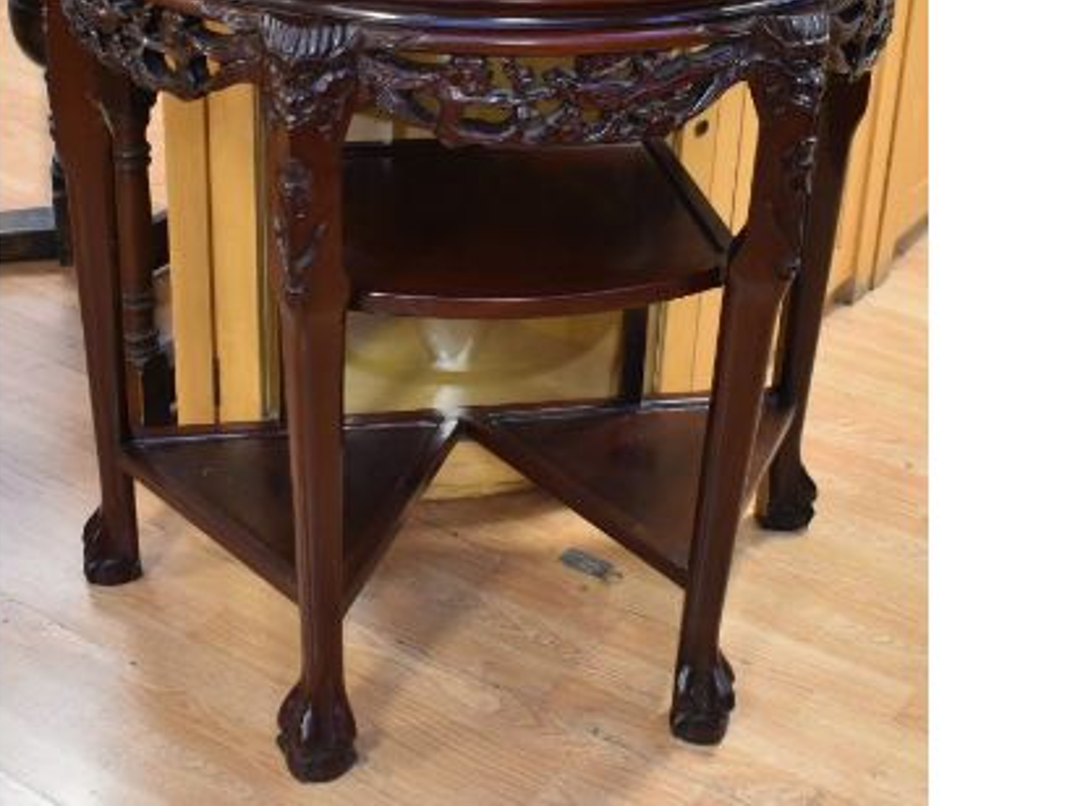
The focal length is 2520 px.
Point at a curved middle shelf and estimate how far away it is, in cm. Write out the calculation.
Location: (524, 231)
Endpoints: (346, 226), (728, 234)
Apparent span = sqrt((728 - 346)^2 + (234 - 226)^2) = 382 px
Physical span ≈ 40.2 cm
Distance from the camera = focal length * physical span / apparent span = 2520 * 40.2 / 382 = 265.2 cm
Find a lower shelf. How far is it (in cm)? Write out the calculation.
Location: (406, 459)
Endpoints: (139, 480), (772, 454)
Apparent span = sqrt((772 - 139)^2 + (480 - 454)^2) = 634 px
Physical span ≈ 71.2 cm
Distance from the camera = focal length * physical span / apparent span = 2520 * 71.2 / 634 = 283.0 cm
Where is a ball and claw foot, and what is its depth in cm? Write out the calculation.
Location: (317, 739)
Endpoints: (296, 686), (333, 778)
Apparent span = sqrt((333 - 296)^2 + (778 - 686)^2) = 99 px
Physical span ≈ 10.3 cm
Distance from the camera = focal length * physical span / apparent span = 2520 * 10.3 / 99 = 262.2 cm
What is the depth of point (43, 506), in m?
3.043
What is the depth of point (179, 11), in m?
2.324
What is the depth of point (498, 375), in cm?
302.6
